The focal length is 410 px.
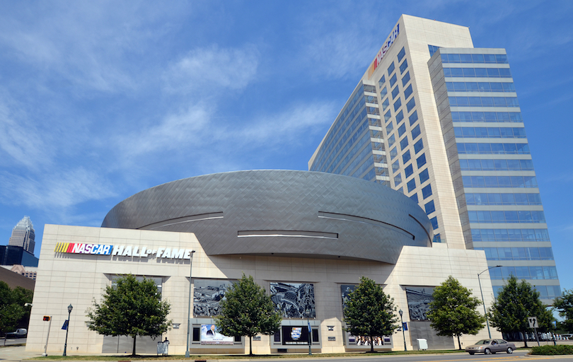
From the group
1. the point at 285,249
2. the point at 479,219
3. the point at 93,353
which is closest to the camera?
the point at 93,353

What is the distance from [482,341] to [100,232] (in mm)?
40395

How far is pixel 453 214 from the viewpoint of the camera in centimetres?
7831

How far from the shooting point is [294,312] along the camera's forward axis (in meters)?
47.8

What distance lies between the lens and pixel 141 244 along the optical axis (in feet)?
148

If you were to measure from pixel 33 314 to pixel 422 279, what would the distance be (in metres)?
45.0

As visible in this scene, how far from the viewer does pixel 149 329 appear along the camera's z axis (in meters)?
36.8

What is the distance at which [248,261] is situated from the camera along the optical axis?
48531mm

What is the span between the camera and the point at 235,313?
3862 centimetres

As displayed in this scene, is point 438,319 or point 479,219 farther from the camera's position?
point 479,219

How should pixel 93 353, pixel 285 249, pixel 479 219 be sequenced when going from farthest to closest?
1. pixel 479 219
2. pixel 285 249
3. pixel 93 353

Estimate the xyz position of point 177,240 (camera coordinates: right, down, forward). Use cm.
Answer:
(-1245, 677, 4684)

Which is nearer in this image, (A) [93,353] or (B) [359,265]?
(A) [93,353]

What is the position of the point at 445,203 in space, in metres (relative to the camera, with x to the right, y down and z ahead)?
(30.64, 4.44, 78.81)

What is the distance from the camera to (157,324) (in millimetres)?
37750

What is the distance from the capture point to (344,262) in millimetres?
52031

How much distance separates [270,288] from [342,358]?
16.6 meters

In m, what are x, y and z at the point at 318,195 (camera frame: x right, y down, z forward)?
(3.78, 1.70, 48.03)

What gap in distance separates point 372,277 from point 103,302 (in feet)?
103

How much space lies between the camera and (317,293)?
49.6 m

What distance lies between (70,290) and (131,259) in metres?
6.46

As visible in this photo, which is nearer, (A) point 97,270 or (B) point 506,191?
(A) point 97,270

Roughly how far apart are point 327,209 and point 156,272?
67.3 feet
